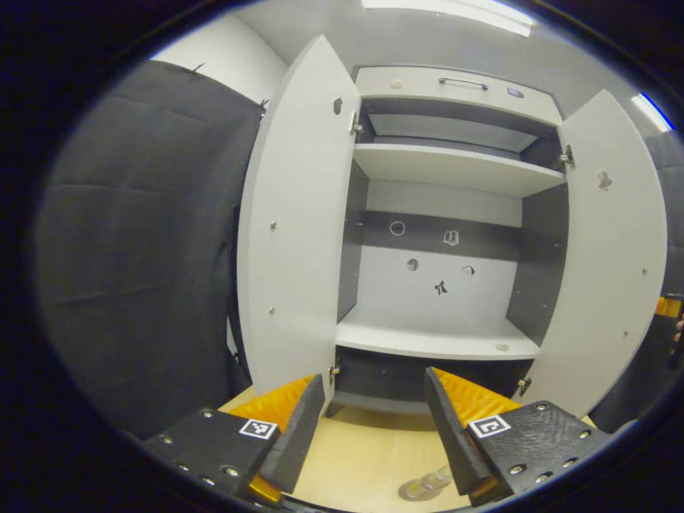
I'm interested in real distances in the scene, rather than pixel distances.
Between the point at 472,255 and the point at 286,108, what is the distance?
65.9cm

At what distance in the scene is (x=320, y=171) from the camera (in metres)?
0.317

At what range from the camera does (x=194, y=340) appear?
2.612ft

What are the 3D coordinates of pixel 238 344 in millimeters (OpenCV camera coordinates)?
(-575, 531, 1062)

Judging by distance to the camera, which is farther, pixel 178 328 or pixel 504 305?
pixel 178 328

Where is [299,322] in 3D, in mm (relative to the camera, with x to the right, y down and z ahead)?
(-63, 108, 315)

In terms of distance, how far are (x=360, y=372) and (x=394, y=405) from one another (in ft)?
0.583

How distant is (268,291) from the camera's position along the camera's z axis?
239 millimetres

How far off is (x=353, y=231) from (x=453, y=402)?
529 mm

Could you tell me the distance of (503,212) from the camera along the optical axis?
573 millimetres

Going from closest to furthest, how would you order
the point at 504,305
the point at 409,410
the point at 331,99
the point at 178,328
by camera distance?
the point at 331,99
the point at 409,410
the point at 504,305
the point at 178,328

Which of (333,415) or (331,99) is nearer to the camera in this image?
(331,99)

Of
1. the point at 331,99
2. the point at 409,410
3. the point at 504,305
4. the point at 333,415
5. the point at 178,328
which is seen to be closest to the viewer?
the point at 331,99

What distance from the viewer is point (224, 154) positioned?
910 mm

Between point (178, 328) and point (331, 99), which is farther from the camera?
point (178, 328)

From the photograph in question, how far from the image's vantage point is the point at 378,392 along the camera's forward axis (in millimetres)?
527

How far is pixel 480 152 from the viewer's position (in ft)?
1.873

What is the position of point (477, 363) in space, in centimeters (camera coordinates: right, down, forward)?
(46.4, 43.0, 60.9)

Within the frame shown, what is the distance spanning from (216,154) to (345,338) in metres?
1.055

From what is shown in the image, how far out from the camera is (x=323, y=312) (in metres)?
0.400

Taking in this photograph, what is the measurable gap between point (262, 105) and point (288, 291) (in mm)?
1398

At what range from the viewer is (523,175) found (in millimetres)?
377

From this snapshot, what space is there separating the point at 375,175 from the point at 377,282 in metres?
0.388
